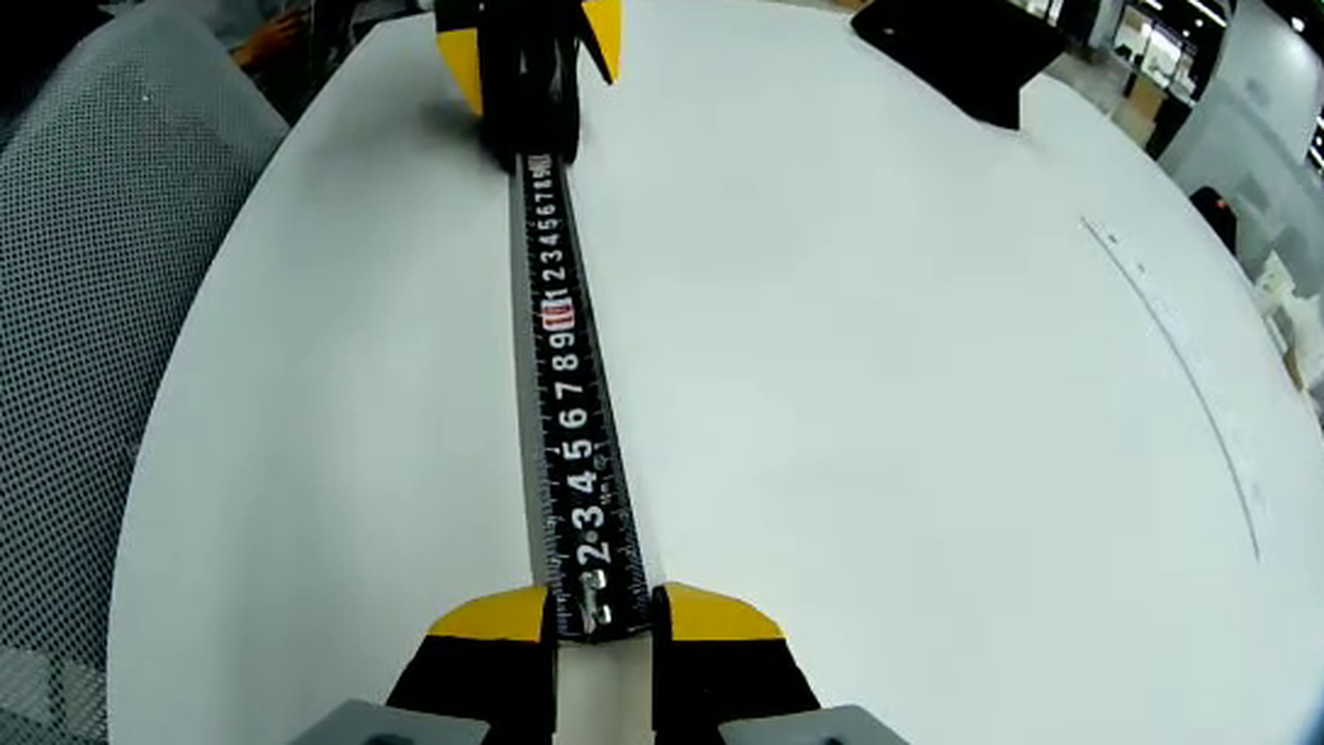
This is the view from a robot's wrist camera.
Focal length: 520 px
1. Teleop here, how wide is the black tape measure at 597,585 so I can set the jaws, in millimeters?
23 millimeters
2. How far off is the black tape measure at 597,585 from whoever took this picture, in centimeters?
11.5 centimeters
